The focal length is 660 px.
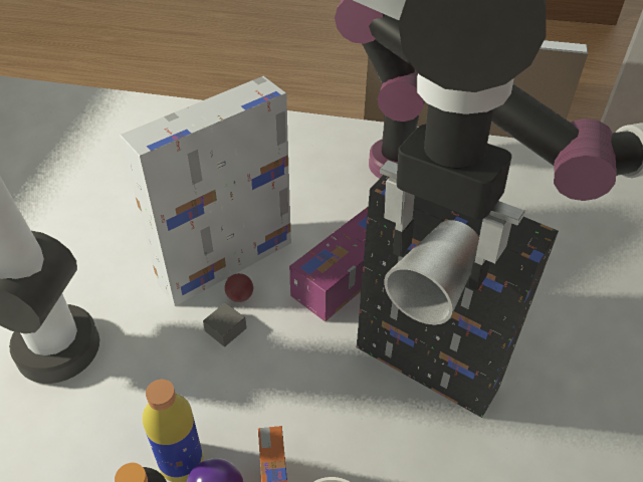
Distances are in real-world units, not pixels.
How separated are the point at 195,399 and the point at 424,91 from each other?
0.557m

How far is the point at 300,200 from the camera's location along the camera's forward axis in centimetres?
114.2

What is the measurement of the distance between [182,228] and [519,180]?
0.618 metres

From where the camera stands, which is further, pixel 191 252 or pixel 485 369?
pixel 191 252

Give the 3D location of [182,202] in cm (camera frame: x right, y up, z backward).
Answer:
(-18.2, 5.1, -86.2)

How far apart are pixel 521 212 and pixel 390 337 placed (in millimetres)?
368

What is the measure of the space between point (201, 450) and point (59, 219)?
51.5cm

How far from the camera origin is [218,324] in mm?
922

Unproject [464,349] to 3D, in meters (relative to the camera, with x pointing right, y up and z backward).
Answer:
(0.169, -0.129, -0.794)

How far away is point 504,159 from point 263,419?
48.9 centimetres

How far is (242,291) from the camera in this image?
0.957 metres

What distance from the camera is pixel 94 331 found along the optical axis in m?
0.905

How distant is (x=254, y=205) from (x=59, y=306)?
0.299 meters

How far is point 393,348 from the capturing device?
879 millimetres

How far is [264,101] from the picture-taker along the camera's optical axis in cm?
85.2

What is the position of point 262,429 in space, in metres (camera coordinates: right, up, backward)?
(-0.066, -0.212, -0.746)

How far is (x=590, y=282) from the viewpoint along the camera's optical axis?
1021mm

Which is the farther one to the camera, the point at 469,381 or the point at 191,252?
the point at 191,252

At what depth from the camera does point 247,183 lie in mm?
920

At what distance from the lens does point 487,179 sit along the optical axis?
509 millimetres
